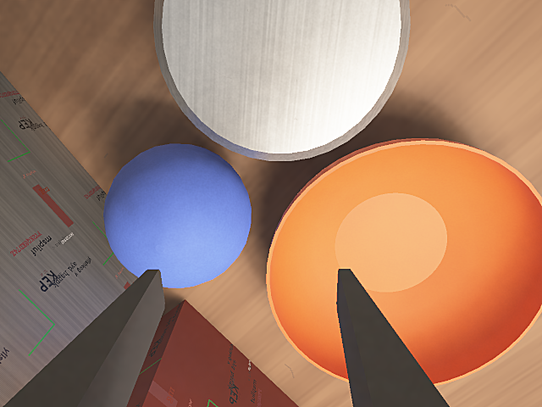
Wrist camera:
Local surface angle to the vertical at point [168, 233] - 80 deg
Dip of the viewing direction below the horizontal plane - 69 deg
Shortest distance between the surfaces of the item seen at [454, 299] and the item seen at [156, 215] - 10 millimetres
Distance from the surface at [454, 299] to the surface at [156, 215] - 144 millimetres
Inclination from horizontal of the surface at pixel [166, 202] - 36 deg
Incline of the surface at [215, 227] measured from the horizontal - 39 deg
